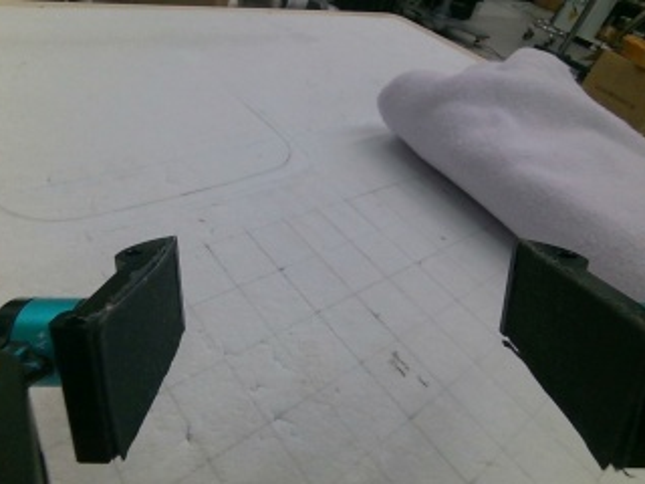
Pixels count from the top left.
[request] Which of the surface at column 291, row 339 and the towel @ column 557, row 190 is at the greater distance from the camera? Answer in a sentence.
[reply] The towel @ column 557, row 190 is the more distant one.
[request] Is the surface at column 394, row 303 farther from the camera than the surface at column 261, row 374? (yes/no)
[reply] yes
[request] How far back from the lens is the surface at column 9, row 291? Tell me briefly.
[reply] Estimated at 5.2 in.
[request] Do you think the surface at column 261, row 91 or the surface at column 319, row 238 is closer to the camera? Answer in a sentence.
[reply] It looks like the surface at column 319, row 238 is nearer.
